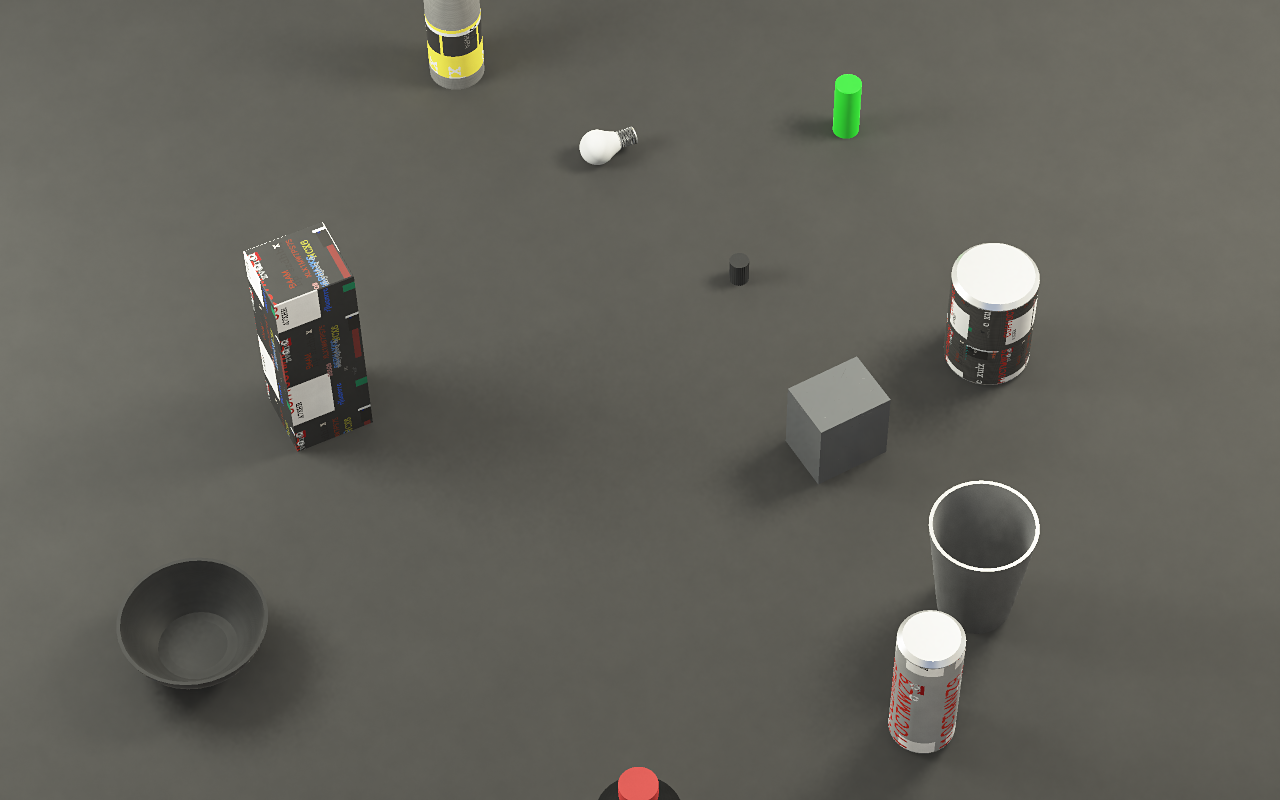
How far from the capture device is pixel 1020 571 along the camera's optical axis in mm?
2534

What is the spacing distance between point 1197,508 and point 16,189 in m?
1.092

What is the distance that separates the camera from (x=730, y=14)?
302.4cm

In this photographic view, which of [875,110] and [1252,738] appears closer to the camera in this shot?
[1252,738]

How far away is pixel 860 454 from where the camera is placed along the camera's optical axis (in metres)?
2.697

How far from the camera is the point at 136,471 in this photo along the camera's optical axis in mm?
2712

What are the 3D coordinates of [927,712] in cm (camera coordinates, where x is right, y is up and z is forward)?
(22.3, -24.2, 248.4)

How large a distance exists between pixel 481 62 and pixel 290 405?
457mm

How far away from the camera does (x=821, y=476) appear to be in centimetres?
269.0

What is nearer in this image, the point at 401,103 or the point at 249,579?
the point at 249,579

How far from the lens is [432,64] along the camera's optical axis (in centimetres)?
296.0

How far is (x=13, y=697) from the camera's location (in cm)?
257.9

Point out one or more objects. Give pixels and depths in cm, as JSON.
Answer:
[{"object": "can", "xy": [926, 681], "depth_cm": 244.8}, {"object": "cup", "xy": [981, 551], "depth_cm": 261.8}]

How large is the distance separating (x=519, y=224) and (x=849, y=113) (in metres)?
0.316

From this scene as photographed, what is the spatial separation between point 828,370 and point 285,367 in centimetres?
45.1

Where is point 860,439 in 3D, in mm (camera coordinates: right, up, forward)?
(184, -33, 2679)

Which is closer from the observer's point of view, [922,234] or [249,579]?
[249,579]

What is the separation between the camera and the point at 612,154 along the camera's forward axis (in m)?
2.900
